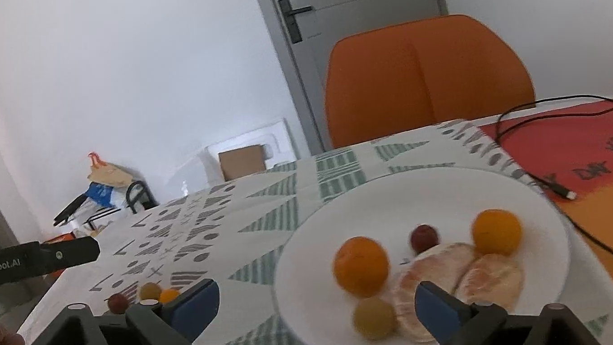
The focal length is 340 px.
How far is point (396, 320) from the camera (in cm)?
18.9
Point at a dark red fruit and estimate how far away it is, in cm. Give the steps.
Pixel: (424, 238)
Endpoints: (410, 244), (436, 231)
Size in pixels = sqrt((436 - 410)**2 + (244 - 231)**2) = 29 px
Actual size ~ 2.2 cm
Distance = focal length * actual size / size in pixels = 340 * 2.2 / 29 = 25.8 cm
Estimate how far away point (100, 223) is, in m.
1.795
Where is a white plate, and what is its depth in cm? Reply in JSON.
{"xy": [384, 209], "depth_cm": 29.2}
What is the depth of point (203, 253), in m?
0.351
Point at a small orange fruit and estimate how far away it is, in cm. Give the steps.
Pixel: (362, 266)
Endpoints: (346, 291), (376, 241)
Size in pixels = sqrt((376 - 346)**2 + (291 - 241)**2) = 58 px
Actual size ~ 3.9 cm
Distance = focal length * actual size / size in pixels = 340 * 3.9 / 58 = 22.9 cm
